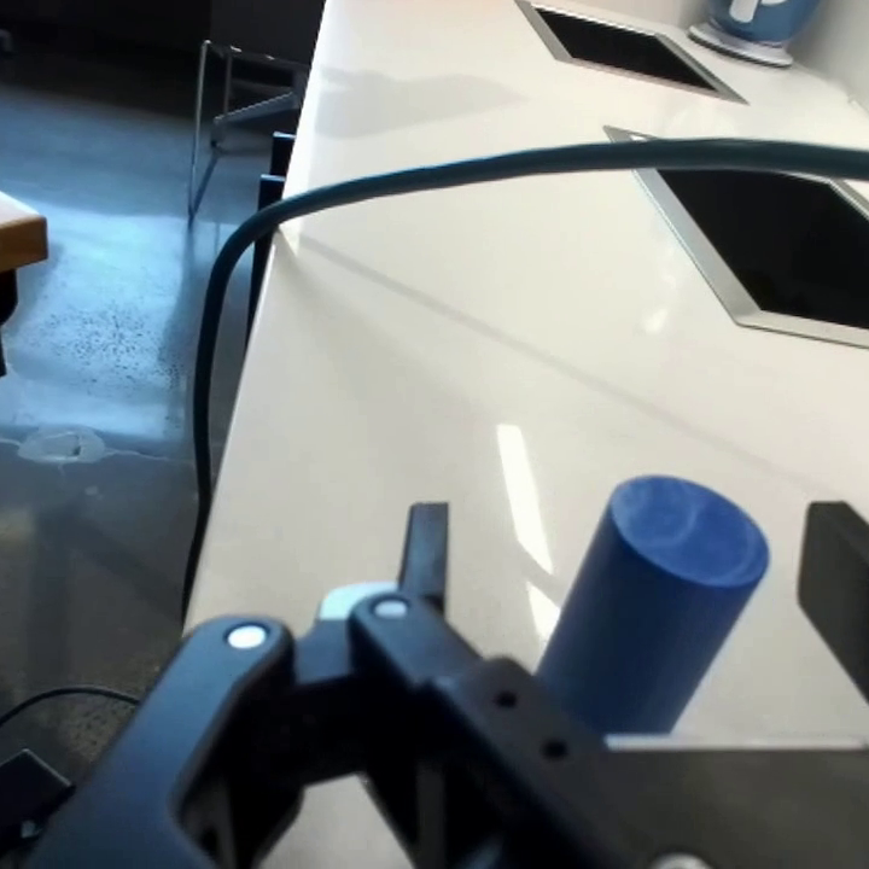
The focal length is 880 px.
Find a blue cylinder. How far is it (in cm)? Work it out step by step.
Location: (658, 604)
Edges: (581, 567), (720, 650)
Apparent size = √((720 − 581)² + (650 − 567)²) = 162 px
Actual size ≈ 2.6 cm
Depth = focal length × actual size / apparent size = 880 × 2.6 / 162 = 14.1 cm
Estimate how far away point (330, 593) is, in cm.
19.5
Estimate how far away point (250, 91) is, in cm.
258.4
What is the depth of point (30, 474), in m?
1.311
